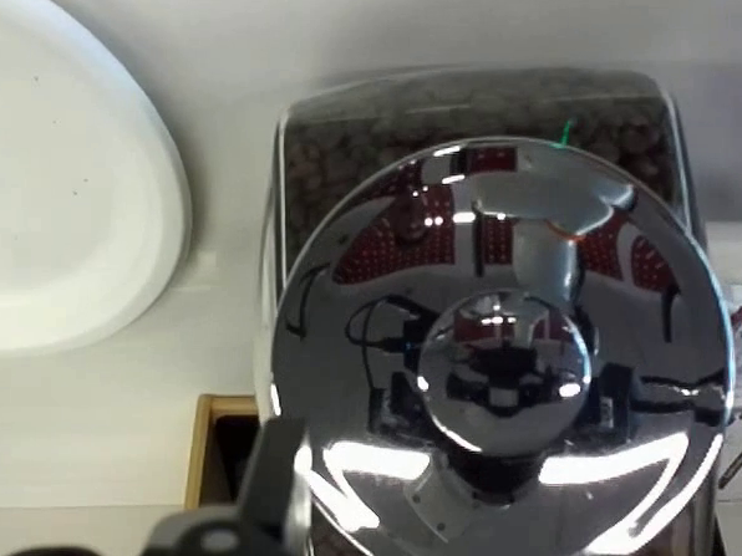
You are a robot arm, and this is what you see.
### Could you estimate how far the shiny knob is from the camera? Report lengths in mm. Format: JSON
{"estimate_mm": 238}

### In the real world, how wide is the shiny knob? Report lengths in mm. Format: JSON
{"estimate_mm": 44}

